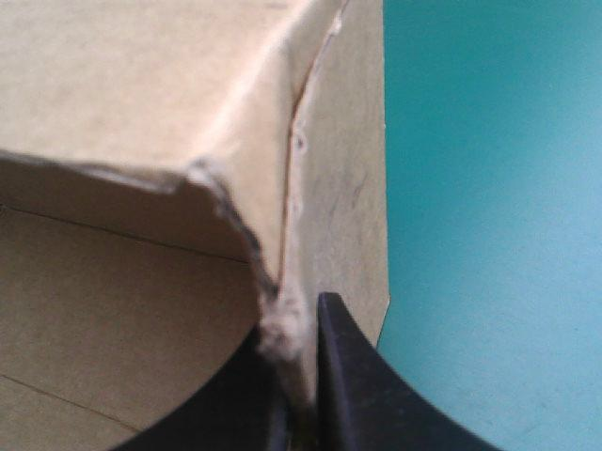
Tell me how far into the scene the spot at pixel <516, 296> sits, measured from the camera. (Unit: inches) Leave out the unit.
9
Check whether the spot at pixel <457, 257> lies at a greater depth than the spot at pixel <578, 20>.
No.
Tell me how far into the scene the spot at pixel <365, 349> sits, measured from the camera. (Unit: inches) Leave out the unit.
4
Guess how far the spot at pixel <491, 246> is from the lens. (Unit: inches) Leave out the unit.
10
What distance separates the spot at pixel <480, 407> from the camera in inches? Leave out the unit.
8
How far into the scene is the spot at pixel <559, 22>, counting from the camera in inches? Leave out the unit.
13
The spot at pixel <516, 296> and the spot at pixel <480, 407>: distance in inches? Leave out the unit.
2
